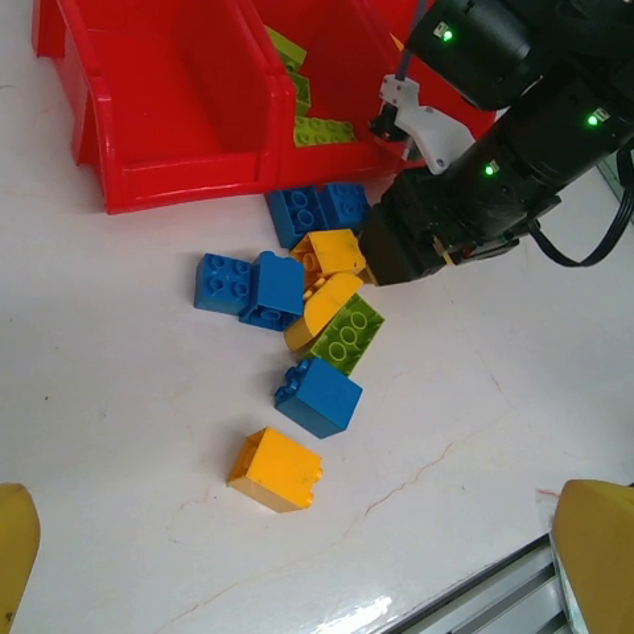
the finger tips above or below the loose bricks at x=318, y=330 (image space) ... Below.
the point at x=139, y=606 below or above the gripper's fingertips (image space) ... Below.
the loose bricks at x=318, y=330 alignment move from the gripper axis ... Right 1.8 centimeters, down 8.0 centimeters.
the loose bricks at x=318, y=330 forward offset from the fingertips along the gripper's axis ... 22.6 centimeters.
